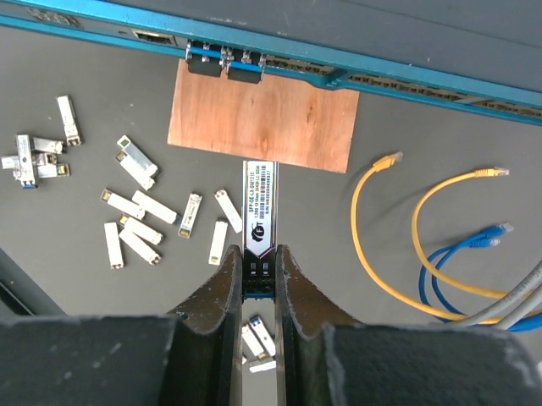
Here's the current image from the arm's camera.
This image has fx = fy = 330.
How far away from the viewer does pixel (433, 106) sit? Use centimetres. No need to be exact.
around 44 cm
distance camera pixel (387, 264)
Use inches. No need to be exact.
around 18 in
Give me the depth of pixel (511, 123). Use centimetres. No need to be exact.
around 46 cm
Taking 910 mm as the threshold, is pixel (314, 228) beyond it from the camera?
no
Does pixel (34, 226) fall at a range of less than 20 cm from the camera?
no
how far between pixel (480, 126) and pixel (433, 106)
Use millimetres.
around 76 mm
